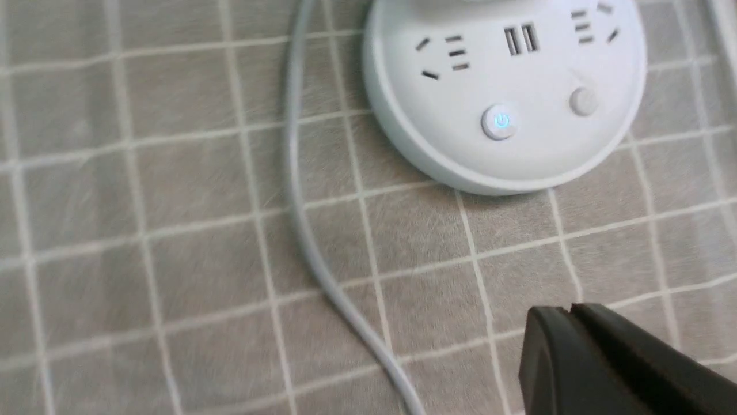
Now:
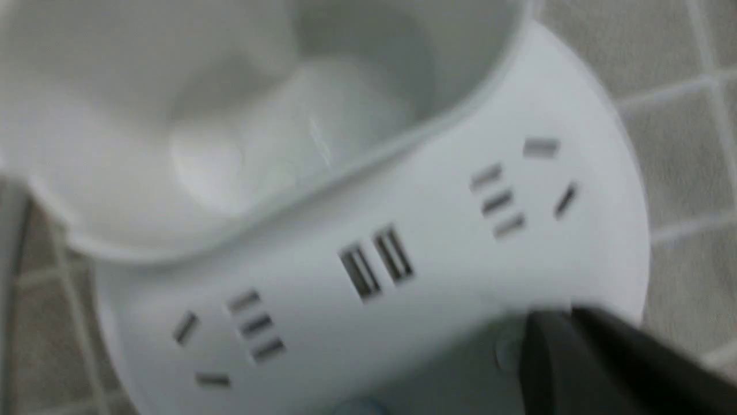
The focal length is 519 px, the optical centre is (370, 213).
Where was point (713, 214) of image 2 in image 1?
[680, 60]
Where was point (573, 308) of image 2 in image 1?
on the gripper
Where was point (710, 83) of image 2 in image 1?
out of view
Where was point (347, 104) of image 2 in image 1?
out of view
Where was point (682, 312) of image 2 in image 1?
[665, 110]
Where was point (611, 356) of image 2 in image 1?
on the gripper
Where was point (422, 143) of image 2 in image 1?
out of view
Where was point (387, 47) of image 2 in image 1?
out of view
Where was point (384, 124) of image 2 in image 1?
out of view
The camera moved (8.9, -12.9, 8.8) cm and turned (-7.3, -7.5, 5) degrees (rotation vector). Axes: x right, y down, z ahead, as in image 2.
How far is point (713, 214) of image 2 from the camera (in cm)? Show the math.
Same point in image 1: (680, 60)
Lens distortion: small
Corrected for the turn = (680, 60) rotated by (7.3, 7.5, -5) degrees = (781, -69)
Shift in y = -69 - 214 = -283 px
Pixels from centre = -69 - 213 = -282 px
Depth = (focal length * move down - pixels from centre * move ahead) / shift = (519 * (-12.9) - (-282) * 8.8) / (-283) = (-6695.1 - (-2481.6)) / (-283) = -4213.5 / (-283) = 14.9 cm
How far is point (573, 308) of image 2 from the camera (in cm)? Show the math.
Same point in image 1: it moves with the camera, so can't triangulate
Depth by eye: about 11.3 cm
